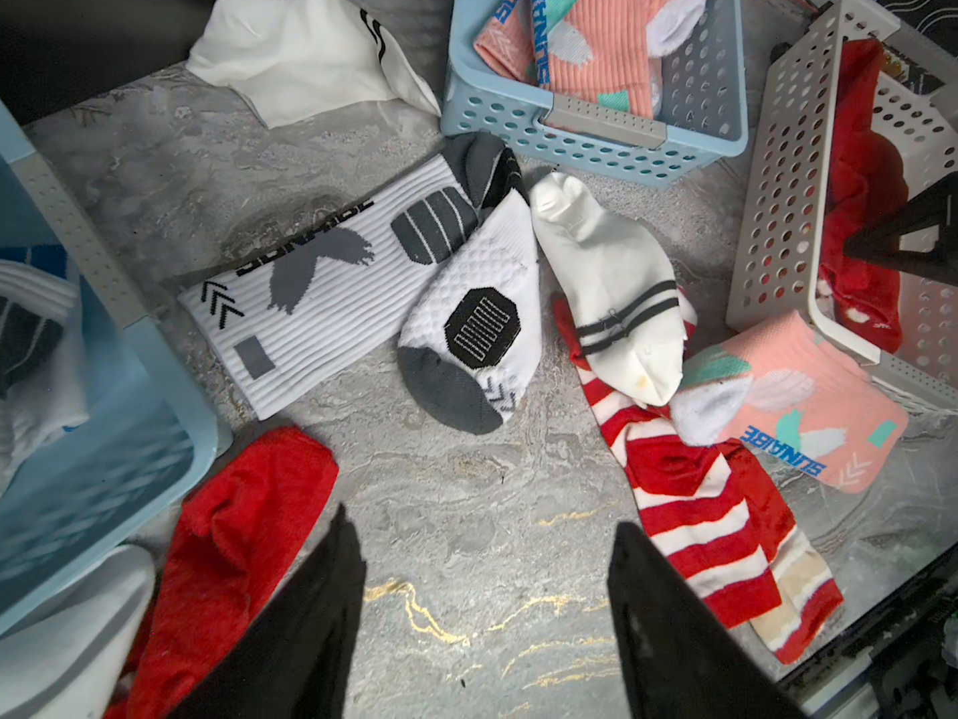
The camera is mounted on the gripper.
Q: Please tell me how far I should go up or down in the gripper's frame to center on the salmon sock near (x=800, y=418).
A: Down by 12.7 centimetres.
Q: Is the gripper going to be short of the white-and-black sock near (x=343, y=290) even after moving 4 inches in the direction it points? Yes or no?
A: Yes.
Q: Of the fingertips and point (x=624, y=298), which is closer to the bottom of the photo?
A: The fingertips.
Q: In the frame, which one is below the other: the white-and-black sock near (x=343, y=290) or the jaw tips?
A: The jaw tips.
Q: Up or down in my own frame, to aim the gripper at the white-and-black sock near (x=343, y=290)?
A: Down.
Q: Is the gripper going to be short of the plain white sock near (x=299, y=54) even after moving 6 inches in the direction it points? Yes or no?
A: Yes.
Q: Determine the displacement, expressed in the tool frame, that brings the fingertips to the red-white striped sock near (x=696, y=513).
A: Right by 14.6 centimetres, then down by 18.1 centimetres, then forward by 15.4 centimetres.
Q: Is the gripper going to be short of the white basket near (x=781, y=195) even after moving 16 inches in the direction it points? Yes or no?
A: No.
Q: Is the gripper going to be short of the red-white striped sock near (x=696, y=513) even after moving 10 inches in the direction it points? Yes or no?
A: No.
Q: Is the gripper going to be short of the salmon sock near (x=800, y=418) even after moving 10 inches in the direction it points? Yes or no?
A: No.
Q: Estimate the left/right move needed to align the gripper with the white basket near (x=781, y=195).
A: Right by 23.4 centimetres.
